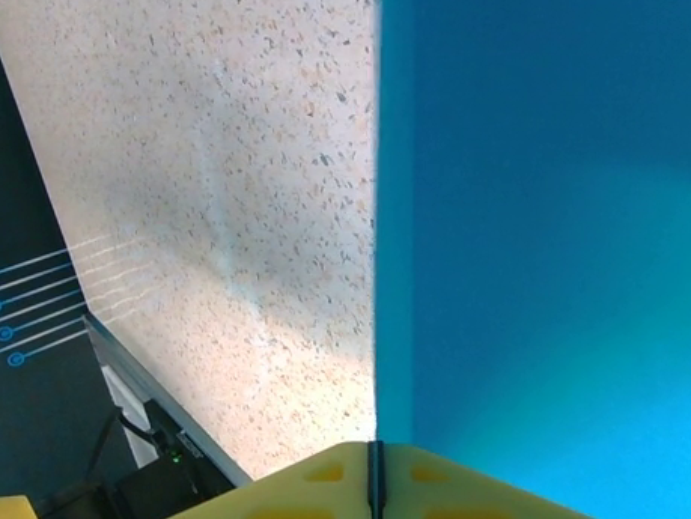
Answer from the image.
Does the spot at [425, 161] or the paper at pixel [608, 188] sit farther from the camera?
I think the spot at [425, 161].

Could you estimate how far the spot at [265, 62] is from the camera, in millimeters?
I'd estimate 214 mm.

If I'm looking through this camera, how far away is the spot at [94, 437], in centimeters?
I'd estimate 81.1 cm.

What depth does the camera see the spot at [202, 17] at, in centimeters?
Its depth is about 23.9 cm.

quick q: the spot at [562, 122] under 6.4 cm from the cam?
no

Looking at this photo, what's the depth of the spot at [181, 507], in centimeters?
It's roughly 49.1 cm from the lens.

